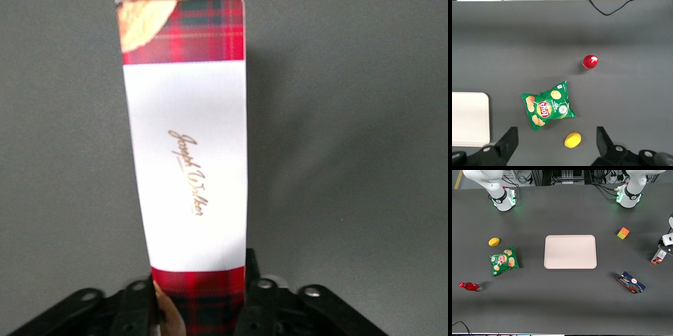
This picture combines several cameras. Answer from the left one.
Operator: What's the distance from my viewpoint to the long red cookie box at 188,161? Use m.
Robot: About 0.098 metres.
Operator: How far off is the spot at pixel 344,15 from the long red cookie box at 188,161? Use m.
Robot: About 0.122 metres.
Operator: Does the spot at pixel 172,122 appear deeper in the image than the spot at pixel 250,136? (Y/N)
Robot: N.
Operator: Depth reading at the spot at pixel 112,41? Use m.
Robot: About 0.157 metres.
